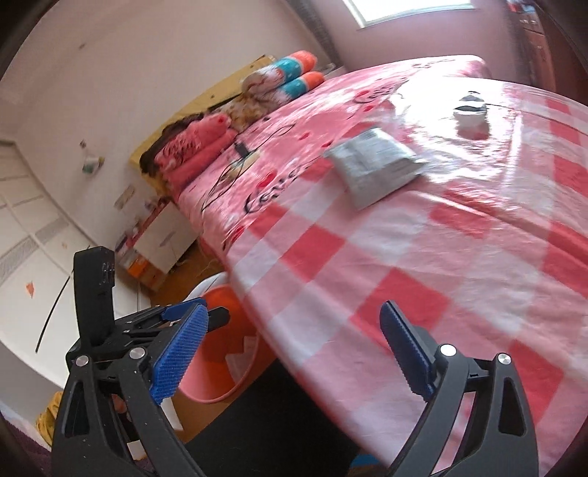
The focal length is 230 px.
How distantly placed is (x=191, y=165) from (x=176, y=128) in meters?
0.387

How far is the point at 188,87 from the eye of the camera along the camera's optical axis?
1.670 m

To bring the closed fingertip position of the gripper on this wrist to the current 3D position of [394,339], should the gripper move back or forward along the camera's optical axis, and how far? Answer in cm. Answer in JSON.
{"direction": "back", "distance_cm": 3.9}

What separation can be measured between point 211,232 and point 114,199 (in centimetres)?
170.3

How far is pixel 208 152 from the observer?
1.480 m

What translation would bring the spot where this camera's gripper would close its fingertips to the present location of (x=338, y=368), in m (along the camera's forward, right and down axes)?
(0.010, 0.028, 0.052)

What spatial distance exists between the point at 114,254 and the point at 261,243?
18.9 centimetres

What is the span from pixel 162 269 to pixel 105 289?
1826mm

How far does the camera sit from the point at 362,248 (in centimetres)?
19.6

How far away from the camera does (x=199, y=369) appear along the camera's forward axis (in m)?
0.355

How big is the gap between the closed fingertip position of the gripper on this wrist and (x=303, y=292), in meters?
0.073

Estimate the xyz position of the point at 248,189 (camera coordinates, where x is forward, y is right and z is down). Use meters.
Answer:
(0.722, -0.159, -0.175)

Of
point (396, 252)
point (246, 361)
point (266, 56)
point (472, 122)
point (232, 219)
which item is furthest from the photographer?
point (266, 56)

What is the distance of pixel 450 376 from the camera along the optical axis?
5.1cm

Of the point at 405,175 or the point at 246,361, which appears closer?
the point at 405,175

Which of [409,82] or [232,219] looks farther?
[232,219]

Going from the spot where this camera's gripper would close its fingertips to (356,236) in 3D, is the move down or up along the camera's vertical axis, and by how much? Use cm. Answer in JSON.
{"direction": "up", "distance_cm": 4.2}

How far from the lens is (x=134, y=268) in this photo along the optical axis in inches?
61.88

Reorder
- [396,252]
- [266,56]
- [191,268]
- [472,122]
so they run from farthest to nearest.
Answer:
[266,56] → [191,268] → [472,122] → [396,252]

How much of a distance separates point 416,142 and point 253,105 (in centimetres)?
192.6

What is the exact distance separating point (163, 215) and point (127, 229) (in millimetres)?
600

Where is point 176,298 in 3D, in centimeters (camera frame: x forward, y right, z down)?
(148.5, -90.1, 42.1)

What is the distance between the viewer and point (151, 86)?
1.438m

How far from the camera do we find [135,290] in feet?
5.405

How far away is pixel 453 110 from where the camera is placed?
0.703 feet

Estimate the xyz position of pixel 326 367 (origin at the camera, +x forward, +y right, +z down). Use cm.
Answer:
(14.4, 2.1, 9.0)

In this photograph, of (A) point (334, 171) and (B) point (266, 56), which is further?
(B) point (266, 56)
